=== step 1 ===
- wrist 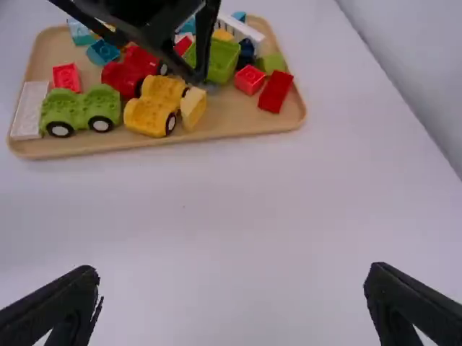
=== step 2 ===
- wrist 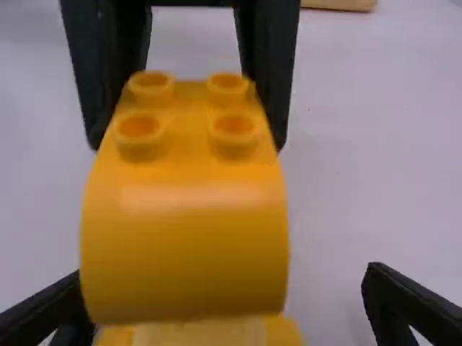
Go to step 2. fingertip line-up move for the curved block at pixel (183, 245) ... Left by 8 millimetres / up by 45 millimetres.
